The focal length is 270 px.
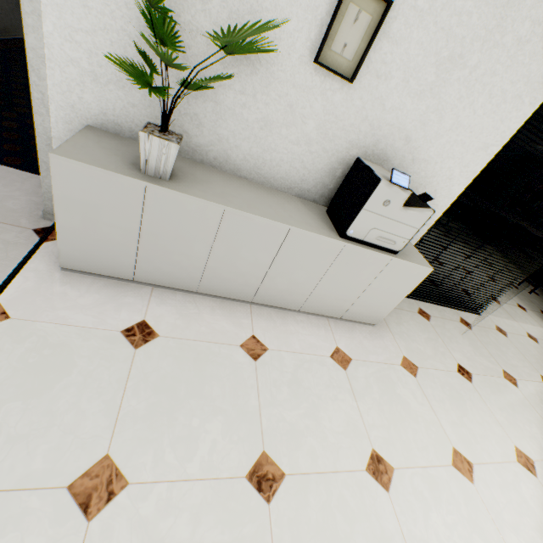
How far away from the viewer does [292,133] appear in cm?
186

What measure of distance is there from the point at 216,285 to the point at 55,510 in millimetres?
1336

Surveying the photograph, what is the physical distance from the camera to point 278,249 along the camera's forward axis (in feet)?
6.10

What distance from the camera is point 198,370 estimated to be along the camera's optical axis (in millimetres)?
1649

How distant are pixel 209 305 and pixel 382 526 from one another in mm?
1635

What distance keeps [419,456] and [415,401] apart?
43cm

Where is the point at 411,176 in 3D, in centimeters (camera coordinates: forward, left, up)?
(219, -113, 76)

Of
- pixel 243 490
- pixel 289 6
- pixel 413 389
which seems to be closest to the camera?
pixel 243 490

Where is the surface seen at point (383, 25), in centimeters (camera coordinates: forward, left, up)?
(154, -64, 139)

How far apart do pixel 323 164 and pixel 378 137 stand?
420mm

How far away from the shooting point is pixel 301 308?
2.32 meters

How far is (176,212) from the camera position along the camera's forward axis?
5.19ft

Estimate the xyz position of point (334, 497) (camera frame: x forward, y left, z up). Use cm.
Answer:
(144, -33, -120)

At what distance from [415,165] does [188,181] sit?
173 cm

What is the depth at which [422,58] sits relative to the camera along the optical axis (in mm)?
1667

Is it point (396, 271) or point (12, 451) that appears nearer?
point (12, 451)

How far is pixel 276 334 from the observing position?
210 cm

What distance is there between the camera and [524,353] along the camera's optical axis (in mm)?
3576

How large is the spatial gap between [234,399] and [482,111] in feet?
8.42

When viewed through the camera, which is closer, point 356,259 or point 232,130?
point 232,130

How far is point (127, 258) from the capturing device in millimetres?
1754

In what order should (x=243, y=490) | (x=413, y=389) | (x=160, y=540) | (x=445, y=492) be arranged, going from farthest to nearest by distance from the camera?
(x=413, y=389)
(x=445, y=492)
(x=243, y=490)
(x=160, y=540)

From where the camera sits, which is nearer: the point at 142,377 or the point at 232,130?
the point at 142,377
